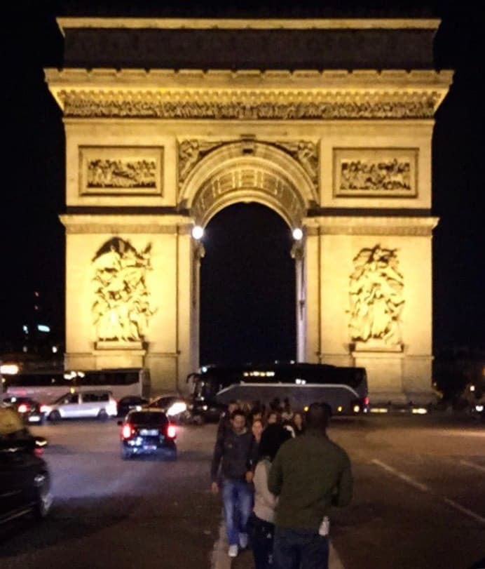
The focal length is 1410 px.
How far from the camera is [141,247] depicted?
2109 inches

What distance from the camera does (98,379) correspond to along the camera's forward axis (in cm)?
5556

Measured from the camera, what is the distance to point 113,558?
14.9 meters

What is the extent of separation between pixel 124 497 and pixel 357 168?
33.1 m

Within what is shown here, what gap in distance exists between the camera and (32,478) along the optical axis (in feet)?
57.8

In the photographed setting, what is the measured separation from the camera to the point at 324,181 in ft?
176

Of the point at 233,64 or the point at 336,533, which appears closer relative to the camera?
the point at 336,533

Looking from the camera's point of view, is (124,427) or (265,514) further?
(124,427)

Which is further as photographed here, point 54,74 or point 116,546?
point 54,74

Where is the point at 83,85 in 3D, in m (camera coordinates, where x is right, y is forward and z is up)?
(-5.99, 52.94, 7.48)

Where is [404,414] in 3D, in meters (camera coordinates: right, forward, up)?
(6.19, 53.81, -4.98)

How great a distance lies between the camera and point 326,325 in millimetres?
53562

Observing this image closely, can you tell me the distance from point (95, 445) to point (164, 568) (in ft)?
78.8

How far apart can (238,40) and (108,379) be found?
1394cm

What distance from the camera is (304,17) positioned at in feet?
175

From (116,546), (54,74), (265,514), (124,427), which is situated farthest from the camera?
(54,74)

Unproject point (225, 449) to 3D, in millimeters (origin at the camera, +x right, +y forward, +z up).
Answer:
(-180, 14773, -1726)

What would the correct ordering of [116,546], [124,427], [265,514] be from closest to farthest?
[265,514]
[116,546]
[124,427]

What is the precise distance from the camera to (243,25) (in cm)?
5375

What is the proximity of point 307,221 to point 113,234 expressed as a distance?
7.36m

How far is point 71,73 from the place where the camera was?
52781mm

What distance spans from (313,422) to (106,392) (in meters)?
47.9

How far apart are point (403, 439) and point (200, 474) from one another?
13.9 meters
